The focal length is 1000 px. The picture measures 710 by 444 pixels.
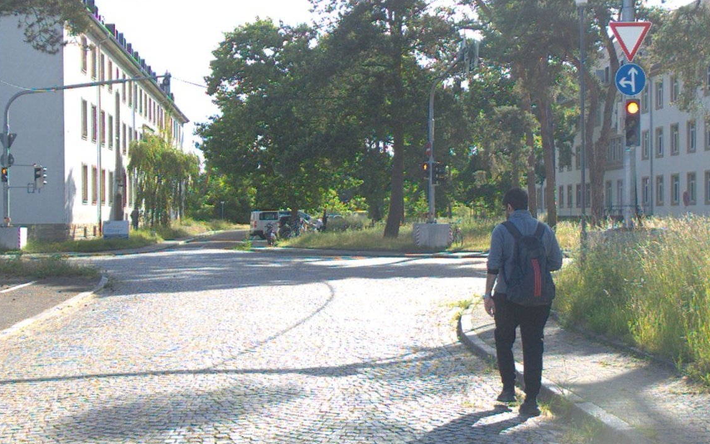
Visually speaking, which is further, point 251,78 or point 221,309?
point 251,78

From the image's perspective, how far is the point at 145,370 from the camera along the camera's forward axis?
10017mm

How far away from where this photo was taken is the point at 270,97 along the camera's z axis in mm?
58751

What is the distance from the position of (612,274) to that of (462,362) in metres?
3.24

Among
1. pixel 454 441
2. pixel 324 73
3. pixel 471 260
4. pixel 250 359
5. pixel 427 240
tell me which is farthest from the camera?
pixel 324 73

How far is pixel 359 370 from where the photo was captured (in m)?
10.1

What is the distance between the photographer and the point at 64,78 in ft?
167

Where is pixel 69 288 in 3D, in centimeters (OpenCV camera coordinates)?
(-609, 134, 2133)

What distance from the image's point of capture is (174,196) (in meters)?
70.0

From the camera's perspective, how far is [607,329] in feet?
38.3

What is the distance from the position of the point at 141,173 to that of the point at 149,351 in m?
62.3

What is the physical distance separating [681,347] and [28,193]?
150 ft

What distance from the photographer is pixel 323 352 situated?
11419 millimetres

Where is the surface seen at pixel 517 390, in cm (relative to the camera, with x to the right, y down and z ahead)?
(132, 130, 817)

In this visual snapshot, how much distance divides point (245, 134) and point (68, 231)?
45.7ft

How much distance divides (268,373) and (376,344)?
8.83ft

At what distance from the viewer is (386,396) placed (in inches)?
342

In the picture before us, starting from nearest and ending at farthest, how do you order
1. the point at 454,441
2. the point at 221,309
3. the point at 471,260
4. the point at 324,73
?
the point at 454,441 → the point at 221,309 → the point at 471,260 → the point at 324,73

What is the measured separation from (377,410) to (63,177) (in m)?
45.6

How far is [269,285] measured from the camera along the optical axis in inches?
854

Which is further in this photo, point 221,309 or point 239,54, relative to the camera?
point 239,54

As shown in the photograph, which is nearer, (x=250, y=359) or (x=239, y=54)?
(x=250, y=359)

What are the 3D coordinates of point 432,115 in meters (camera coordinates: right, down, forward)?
(3.35, -4.35, 43.29)
